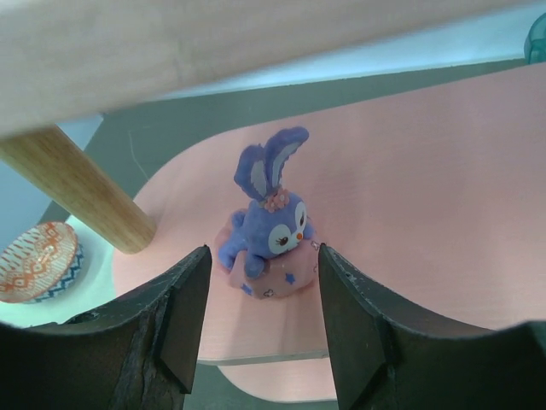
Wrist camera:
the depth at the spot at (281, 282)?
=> 16.5 cm
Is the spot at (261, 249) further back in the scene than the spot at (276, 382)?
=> No
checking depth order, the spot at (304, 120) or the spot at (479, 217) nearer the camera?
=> The spot at (479, 217)
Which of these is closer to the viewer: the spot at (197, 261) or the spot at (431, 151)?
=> The spot at (197, 261)
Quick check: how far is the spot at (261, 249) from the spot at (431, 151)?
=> 13.5 cm
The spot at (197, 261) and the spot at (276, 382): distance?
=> 24.1 cm
